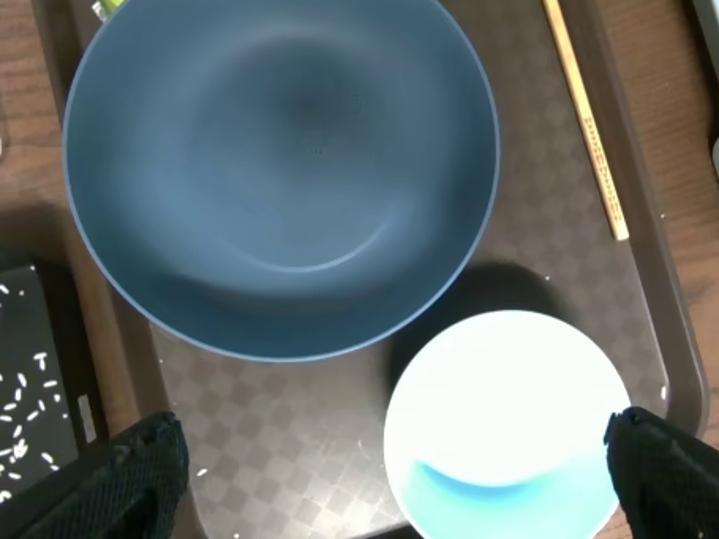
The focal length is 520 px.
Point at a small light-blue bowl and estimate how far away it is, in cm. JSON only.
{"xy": [509, 421], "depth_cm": 28.1}
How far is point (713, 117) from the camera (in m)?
0.31
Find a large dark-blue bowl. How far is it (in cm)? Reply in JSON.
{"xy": [282, 160], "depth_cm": 28.3}
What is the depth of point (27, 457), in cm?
26.3
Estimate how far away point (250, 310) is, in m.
0.27
